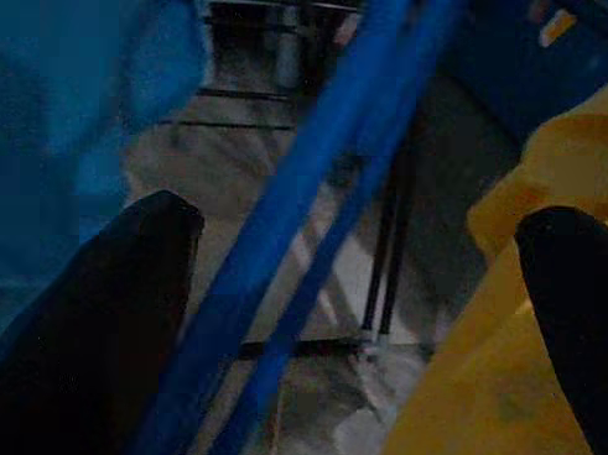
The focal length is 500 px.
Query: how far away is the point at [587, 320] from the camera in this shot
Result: 8.0 cm.
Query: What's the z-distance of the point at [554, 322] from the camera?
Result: 9.1 cm.
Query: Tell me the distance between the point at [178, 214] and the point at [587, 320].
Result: 7.3 cm.
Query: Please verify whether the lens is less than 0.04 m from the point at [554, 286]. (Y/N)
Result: N.
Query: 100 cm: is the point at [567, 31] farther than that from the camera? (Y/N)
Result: N.
